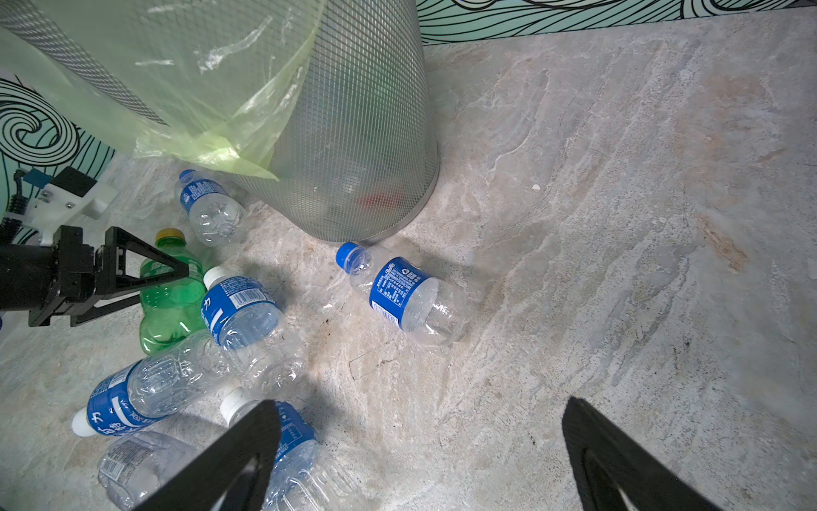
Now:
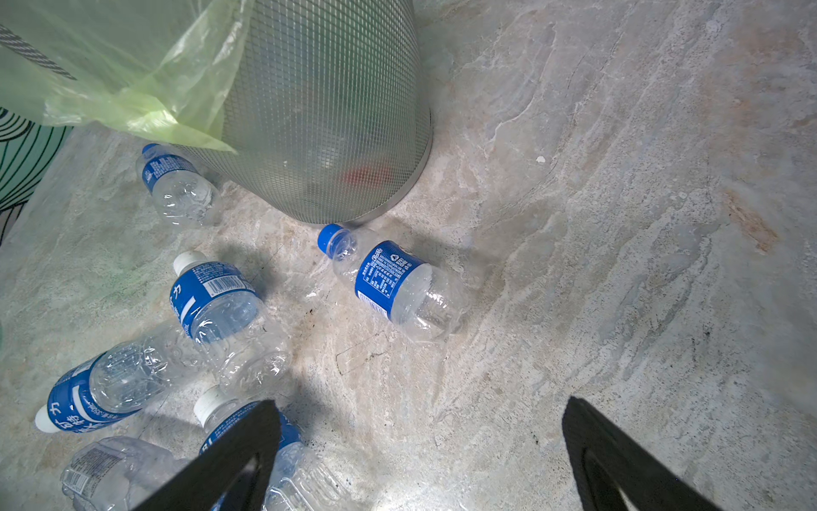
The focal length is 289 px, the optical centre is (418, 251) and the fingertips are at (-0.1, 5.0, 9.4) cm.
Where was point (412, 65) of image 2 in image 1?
[423, 107]
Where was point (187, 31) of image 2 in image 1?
[257, 92]
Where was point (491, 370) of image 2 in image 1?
[492, 376]
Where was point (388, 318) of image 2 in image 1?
[398, 327]
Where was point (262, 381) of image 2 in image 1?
[281, 385]
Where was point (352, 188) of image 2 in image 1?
[369, 210]
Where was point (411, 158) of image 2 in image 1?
[421, 185]
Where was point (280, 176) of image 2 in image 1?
[309, 199]
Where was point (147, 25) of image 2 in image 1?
[229, 88]
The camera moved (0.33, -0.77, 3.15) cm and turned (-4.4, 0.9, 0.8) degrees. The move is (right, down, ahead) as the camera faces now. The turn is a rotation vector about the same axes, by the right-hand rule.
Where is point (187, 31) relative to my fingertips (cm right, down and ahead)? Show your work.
Same point in image 1: (257, 92)
Lens distortion: small
With the camera's turn undone = (257, 92) rotated by (4.4, -0.9, -0.8) degrees = (241, 63)
Disparity in x = 241 - 187 = 54 px
Pixels from centre = 241 - 418 = -177 px
Depth = (focal length * move right - pixels from centre * move ahead) / disparity = (289 * 0.33 - (-177) * 3.15) / 54 = (95.37 - (-557.55)) / 54 = 652.92 / 54 = 12.1 cm
Right of the camera ≈ -9.8 cm
Down from the camera ≈ -8.7 cm
Offset = (right, down, depth) - fingertips = (-9.8, -8.7, 12.1) - (-0.1, 5.0, 9.4) = (-9.7, -13.7, 2.7) cm
Would closing now pinch that exact spot? no
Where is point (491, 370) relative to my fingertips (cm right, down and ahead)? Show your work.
Same point in image 1: (492, 376)
Lens distortion: small
With the camera's turn undone = (492, 376) rotated by (4.4, -0.9, -0.8) degrees = (487, 349)
Disparity in y = 349 - 370 = -21 px
Pixels from centre = 349 - 251 = 98 px
Depth = (focal length * move down - pixels from centre * move ahead) / disparity = (289 * (-0.77) - 98 * 3.15) / (-21) = (-222.53 - 308.7) / (-21) = -531.23 / (-21) = 25.3 cm
Right of the camera ≈ 6.4 cm
Down from the camera ≈ 9.8 cm
Offset = (right, down, depth) - fingertips = (6.4, 9.8, 25.3) - (-0.1, 5.0, 9.4) = (6.5, 4.8, 15.9) cm
Would closing now pinch that exact spot? no
